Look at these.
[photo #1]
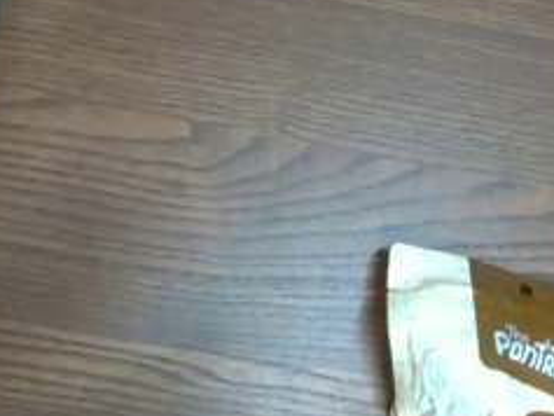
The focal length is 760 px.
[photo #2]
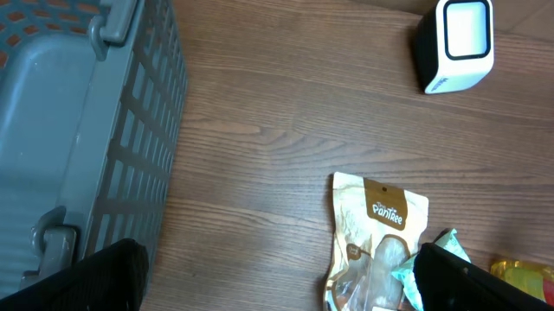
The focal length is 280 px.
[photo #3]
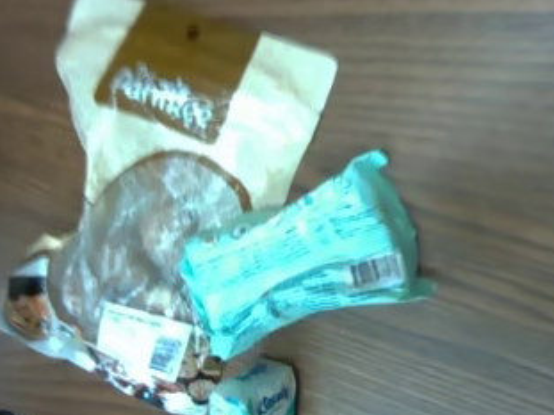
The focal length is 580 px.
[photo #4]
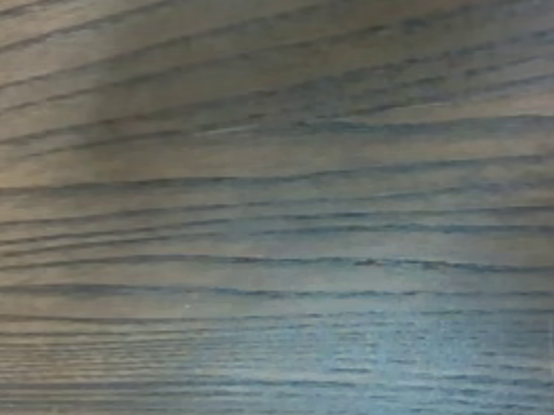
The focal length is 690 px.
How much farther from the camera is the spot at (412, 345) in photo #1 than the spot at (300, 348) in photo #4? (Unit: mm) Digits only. 192
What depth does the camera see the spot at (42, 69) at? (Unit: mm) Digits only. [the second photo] 390
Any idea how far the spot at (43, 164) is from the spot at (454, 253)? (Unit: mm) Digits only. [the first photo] 229
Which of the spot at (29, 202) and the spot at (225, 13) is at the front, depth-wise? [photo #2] spot at (29, 202)
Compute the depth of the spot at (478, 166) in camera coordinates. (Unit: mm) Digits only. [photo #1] 436
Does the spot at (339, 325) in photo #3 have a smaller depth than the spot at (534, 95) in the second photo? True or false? true
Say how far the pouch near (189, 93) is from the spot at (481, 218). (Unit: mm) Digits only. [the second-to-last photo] 160
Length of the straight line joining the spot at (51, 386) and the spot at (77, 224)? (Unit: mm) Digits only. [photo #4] 59
